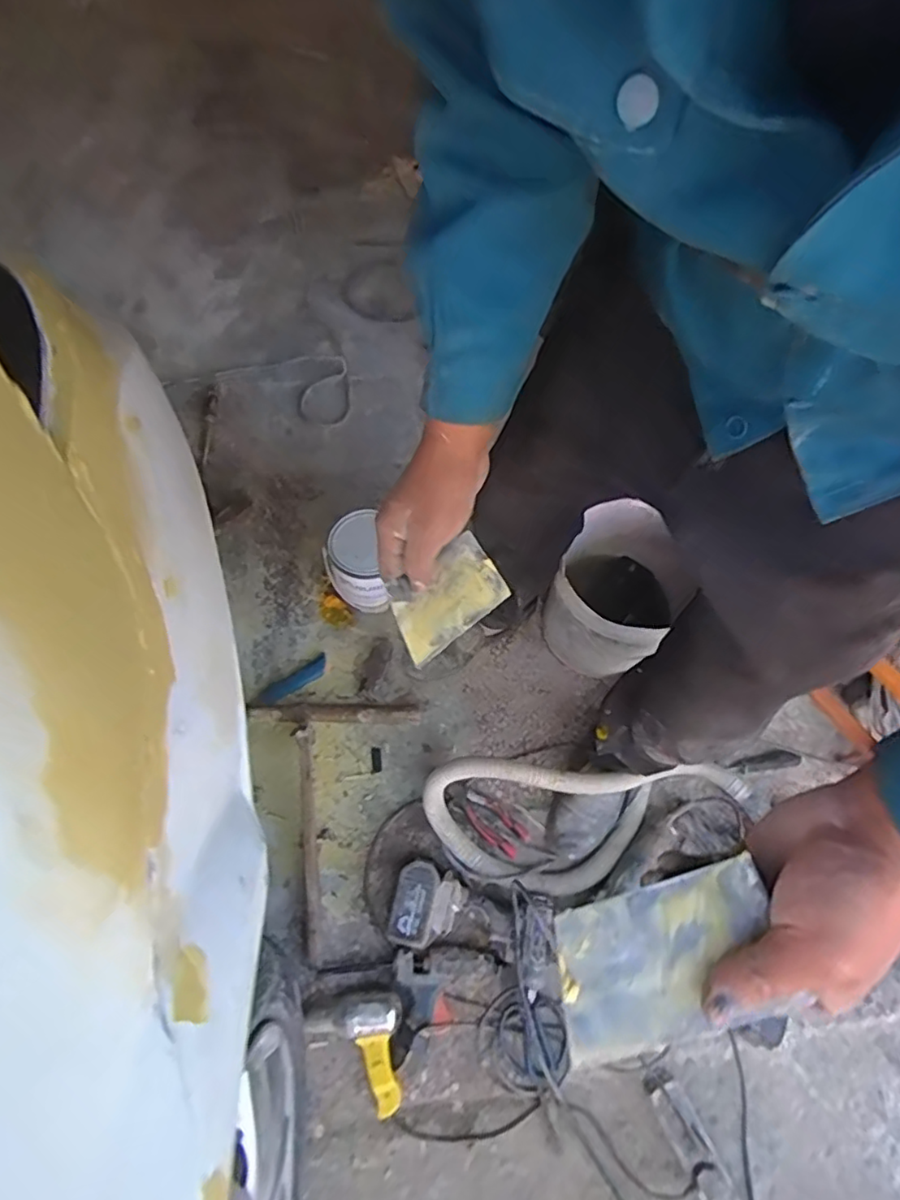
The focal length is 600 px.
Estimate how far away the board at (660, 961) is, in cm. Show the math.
Edges: (561, 994), (766, 926)
True size ≈ 11.8 cm
Size in pixels = √((766 - 561)² + (994 - 926)²) = 216 px
Depth = focal length × true size / size in pixels = 600 × 11.8 / 216 = 32.8 cm
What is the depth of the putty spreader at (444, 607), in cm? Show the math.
Edges: (401, 636), (491, 560)
True size ≈ 10.7 cm
Size in pixels = √((491 - 401)² + (636 - 560)²) = 118 px
Depth = focal length × true size / size in pixels = 600 × 10.7 / 118 = 54.4 cm
